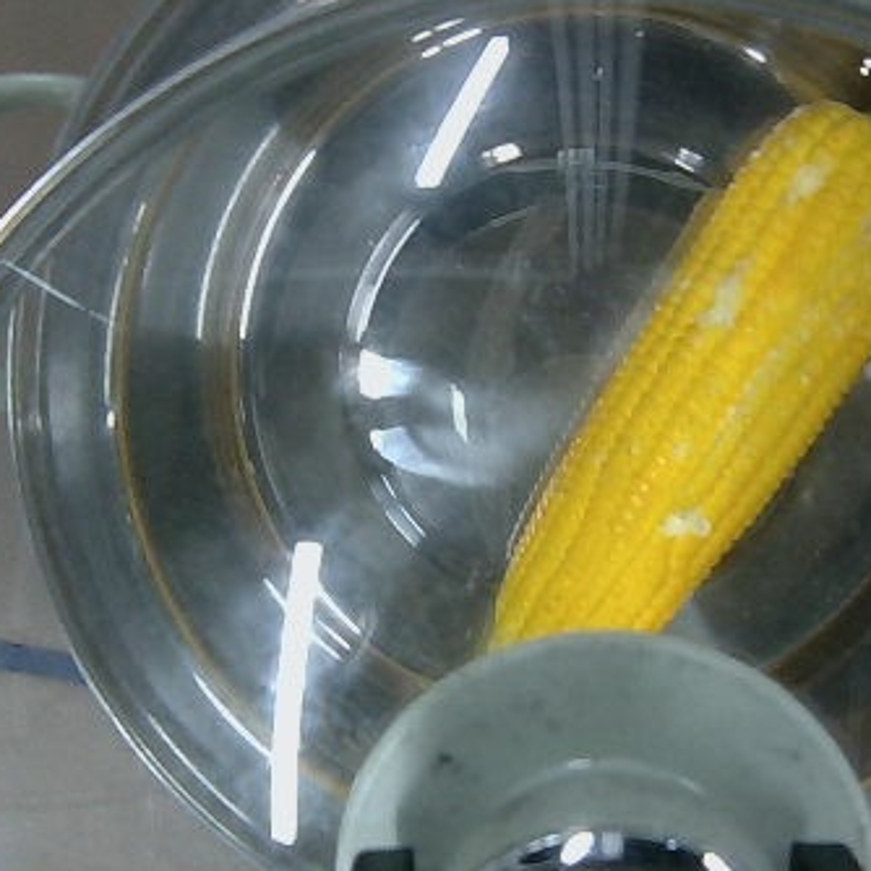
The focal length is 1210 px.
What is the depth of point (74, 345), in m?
0.239
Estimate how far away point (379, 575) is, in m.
0.340
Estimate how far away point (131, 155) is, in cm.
19.2
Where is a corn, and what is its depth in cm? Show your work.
Position in the image: (809, 256)
Edges: (635, 342), (798, 459)
Size in the image = √((798 - 635)² + (459 - 342)²) = 201 px
Physical size ≈ 4.8 cm
Depth = focal length · physical size / size in the image = 1210 · 4.8 / 201 = 28.9 cm
